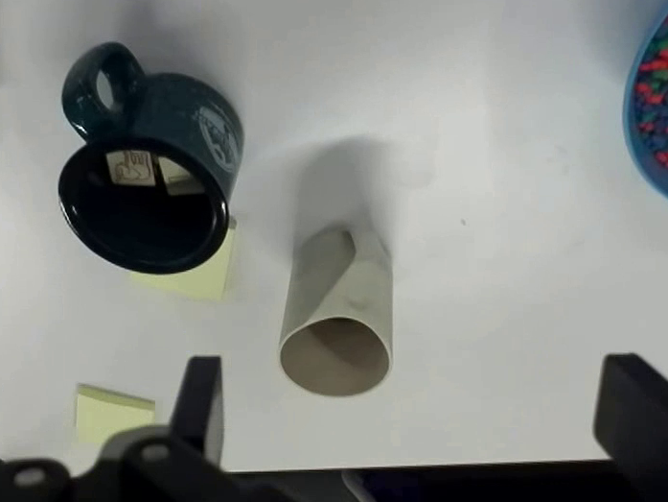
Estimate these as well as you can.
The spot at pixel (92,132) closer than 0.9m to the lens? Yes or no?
yes
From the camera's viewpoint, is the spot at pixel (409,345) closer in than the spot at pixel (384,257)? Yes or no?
no
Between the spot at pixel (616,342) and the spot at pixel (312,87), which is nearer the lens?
spot at pixel (312,87)
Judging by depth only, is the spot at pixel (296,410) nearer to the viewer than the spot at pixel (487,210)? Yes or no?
no
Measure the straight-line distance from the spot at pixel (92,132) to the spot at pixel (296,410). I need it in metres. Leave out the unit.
0.37
